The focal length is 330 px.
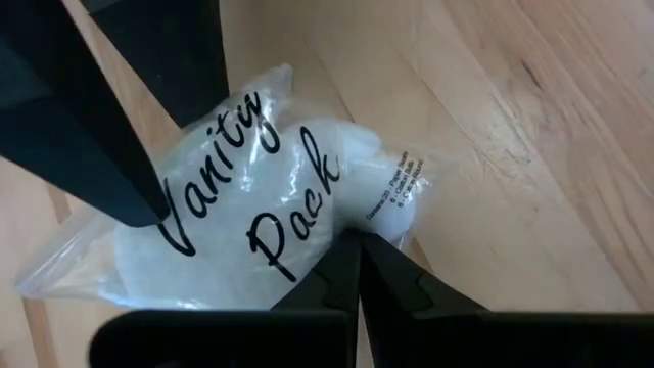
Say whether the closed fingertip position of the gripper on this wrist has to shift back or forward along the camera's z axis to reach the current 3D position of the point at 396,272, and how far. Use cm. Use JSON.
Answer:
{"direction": "back", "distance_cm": 3.5}

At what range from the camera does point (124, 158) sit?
0.215 ft

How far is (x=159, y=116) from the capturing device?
13.8 cm

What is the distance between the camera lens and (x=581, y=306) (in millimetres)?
89

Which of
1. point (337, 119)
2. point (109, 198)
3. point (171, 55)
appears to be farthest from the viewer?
point (337, 119)

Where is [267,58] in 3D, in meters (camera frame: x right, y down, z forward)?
(-0.023, -0.048, 0.125)

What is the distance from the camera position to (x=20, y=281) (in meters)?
0.15

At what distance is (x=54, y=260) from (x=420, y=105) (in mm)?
168

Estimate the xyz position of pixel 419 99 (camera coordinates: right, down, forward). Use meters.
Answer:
(0.030, -0.028, 0.107)

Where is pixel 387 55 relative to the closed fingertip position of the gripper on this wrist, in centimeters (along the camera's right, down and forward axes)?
(1.0, -6.2, 0.2)

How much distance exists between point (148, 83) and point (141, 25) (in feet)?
0.05

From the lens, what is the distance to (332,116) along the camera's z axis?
0.378ft

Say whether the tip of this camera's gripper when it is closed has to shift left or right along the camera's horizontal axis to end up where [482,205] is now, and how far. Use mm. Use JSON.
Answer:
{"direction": "right", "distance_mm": 36}

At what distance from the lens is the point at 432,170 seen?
10.4 centimetres

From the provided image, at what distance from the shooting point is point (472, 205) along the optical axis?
10.0 cm

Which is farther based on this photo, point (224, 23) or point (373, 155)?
point (224, 23)

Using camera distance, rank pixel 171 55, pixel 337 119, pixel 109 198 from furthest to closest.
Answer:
1. pixel 337 119
2. pixel 171 55
3. pixel 109 198

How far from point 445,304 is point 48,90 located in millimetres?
75

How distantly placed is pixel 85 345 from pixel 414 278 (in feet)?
0.49

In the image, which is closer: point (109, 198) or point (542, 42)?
point (109, 198)

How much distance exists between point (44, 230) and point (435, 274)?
17.4 centimetres

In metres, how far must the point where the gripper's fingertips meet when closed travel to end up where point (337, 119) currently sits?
0.04

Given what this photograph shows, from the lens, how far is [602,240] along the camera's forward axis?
89mm

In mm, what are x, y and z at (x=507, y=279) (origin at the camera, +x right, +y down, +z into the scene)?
(52, 27, 95)

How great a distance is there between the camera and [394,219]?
99mm

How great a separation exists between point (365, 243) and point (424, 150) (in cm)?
3.6
